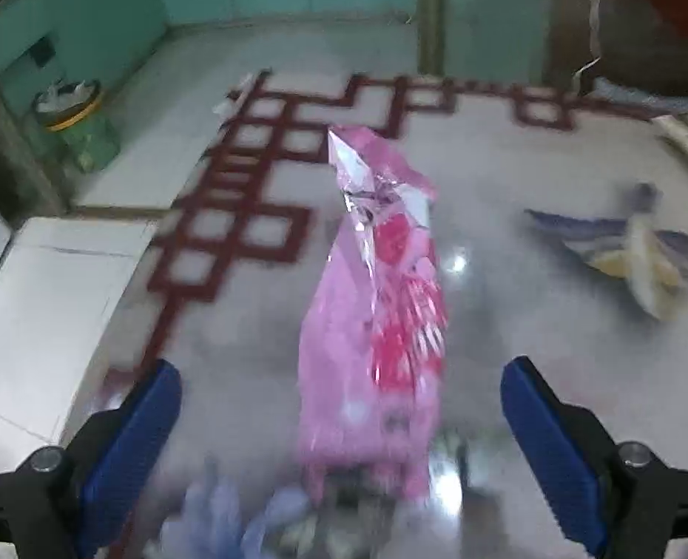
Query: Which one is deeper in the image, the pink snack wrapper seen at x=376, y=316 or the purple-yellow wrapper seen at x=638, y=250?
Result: The farther one is the purple-yellow wrapper.
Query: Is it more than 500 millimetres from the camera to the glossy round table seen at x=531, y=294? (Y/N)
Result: N
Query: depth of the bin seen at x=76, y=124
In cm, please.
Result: Roughly 132.0 centimetres from the viewpoint.
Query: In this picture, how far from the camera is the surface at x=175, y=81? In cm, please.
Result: Around 182.0 centimetres.
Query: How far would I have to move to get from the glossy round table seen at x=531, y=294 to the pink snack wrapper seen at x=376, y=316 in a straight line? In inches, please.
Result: Estimated: 3.4 inches.
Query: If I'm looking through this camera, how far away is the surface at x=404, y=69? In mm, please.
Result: I'd say 1665 millimetres.
